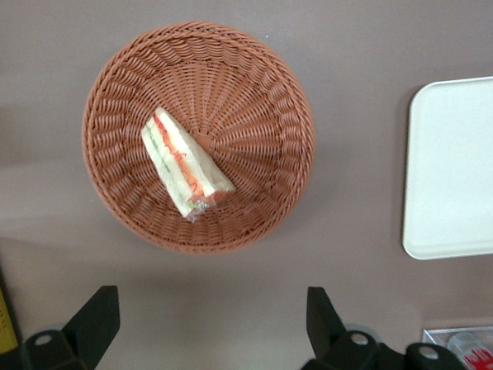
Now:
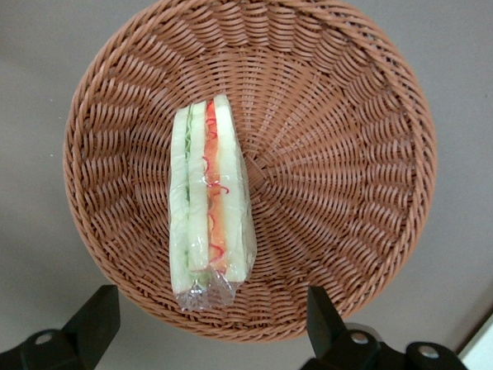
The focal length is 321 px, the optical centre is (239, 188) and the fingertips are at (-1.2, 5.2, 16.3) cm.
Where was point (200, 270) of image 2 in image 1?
[190, 198]
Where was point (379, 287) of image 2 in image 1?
[297, 196]
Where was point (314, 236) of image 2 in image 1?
[256, 174]
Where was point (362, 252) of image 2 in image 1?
[286, 176]
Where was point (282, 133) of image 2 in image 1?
[216, 109]
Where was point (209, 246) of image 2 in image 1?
[190, 185]
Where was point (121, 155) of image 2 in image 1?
[128, 175]
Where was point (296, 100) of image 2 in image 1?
[221, 86]
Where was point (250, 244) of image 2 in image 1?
[215, 176]
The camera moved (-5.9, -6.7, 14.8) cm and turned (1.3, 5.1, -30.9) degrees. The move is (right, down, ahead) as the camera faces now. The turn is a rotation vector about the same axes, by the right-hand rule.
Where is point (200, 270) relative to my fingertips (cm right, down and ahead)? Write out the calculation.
Match in image 1: (190, 198)
Lens distortion: small
With the camera's turn undone = (190, 198) rotated by (-1.3, -5.1, 30.9) degrees = (162, 171)
Parallax in y = 171 - 270 = -99 px
Pixels from centre = 171 - 188 = -17 px
Depth = (focal length * move down - pixels from centre * move ahead) / parallax = (321 * (-6.7) - (-17) * 14.8) / (-99) = (-2150.7 - (-251.6)) / (-99) = -1899.1 / (-99) = 19.2 cm
Right of the camera = (x - centre x) * depth / focal length = (200 - 239) * 19.2 / 321 = -2.3 cm
Down from the camera = (y - centre y) * depth / focal length = (270 - 188) * 19.2 / 321 = 4.9 cm
From the fingertips = (right, down, depth) - fingertips = (-2.3, 4.9, 19.2) - (-1.2, 5.2, 16.3) = (-1.1, -0.3, 2.9) cm
Would closing now pinch that exact spot? no
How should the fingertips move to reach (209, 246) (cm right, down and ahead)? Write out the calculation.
Match in image 1: (190, 185)
Lens distortion: small
With the camera's turn undone = (190, 185) rotated by (-1.3, -5.1, 30.9) degrees = (168, 159)
Parallax in y = 159 - 246 = -87 px
Pixels from centre = 159 - 188 = -29 px
Depth = (focal length * move down - pixels from centre * move ahead) / parallax = (321 * (-6.7) - (-29) * 14.8) / (-87) = (-2150.7 - (-429.2)) / (-87) = -1721.5 / (-87) = 19.8 cm
Right of the camera = (x - centre x) * depth / focal length = (209 - 239) * 19.8 / 321 = -1.9 cm
Down from the camera = (y - centre y) * depth / focal length = (246 - 188) * 19.8 / 321 = 3.6 cm
From the fingertips = (right, down, depth) - fingertips = (-1.9, 3.6, 19.8) - (-1.2, 5.2, 16.3) = (-0.7, -1.6, 3.5) cm
Would closing now pinch that exact spot? no
